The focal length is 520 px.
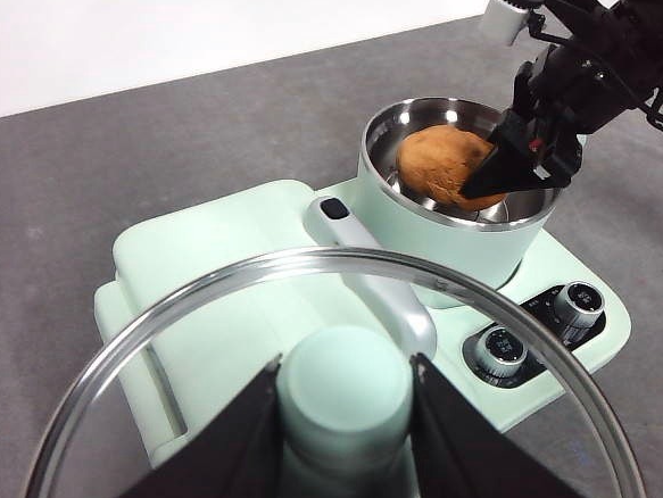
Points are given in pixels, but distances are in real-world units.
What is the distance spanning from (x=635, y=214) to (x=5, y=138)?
70.7 cm

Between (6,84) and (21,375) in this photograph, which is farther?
(6,84)

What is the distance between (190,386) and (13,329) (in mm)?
204

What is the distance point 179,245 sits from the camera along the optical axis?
0.380m

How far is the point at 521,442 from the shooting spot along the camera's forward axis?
393 millimetres

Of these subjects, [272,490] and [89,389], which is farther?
[89,389]

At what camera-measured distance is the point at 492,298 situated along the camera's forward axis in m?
0.175

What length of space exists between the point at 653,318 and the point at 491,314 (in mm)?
403

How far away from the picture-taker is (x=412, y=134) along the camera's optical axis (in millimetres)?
431

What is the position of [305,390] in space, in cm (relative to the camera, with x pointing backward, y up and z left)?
(-10.6, -2.9, 0.5)

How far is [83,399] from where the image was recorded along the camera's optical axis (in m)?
0.147

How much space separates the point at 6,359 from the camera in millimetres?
403

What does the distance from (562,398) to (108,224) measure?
435 millimetres

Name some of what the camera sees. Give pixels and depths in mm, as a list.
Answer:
- potato (446,166): 395 mm

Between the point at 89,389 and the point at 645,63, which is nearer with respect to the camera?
the point at 89,389

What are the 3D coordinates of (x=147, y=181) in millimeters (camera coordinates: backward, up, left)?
(-548, 71, 192)

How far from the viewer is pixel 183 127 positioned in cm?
61.3

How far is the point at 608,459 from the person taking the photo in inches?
5.45
